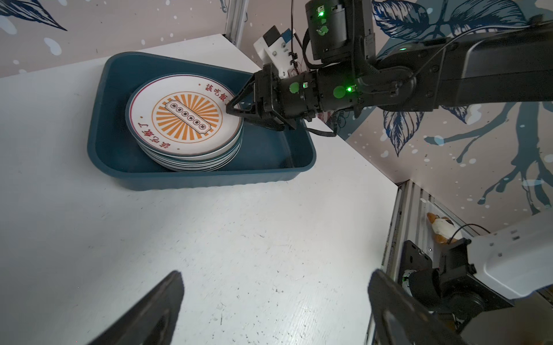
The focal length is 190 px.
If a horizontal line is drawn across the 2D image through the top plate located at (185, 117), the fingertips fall below it.
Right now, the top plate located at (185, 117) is 323 millimeters from the gripper tips.
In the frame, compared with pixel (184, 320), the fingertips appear higher.
